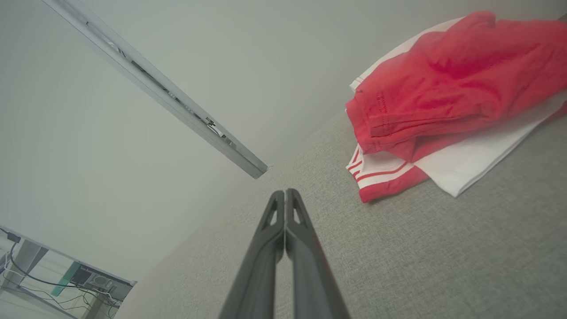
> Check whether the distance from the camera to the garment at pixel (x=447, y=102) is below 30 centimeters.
yes
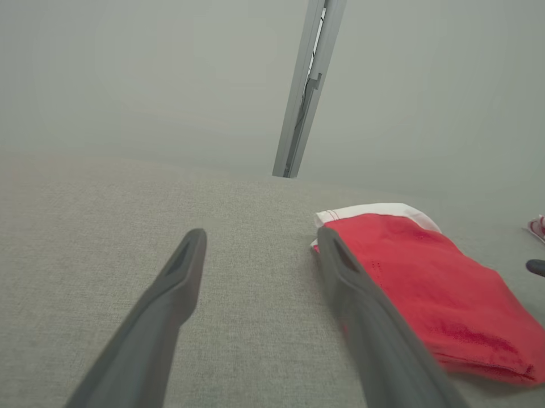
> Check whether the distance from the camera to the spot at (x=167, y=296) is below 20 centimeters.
yes
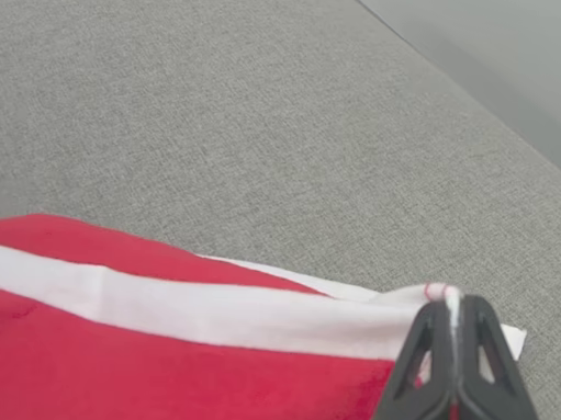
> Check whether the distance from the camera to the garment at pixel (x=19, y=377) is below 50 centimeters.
yes
